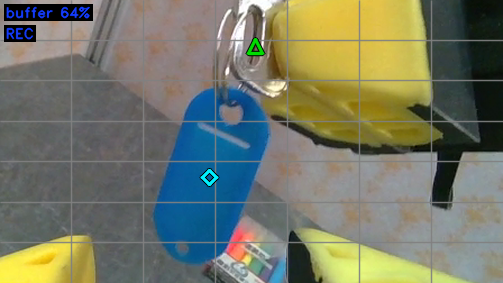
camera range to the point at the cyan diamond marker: 102 millimetres
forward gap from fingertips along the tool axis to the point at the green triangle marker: 29 millimetres
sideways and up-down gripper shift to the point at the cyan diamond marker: right by 4 millimetres / up by 9 millimetres
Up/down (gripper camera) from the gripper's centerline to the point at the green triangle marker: up
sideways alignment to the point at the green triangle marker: right by 14 millimetres
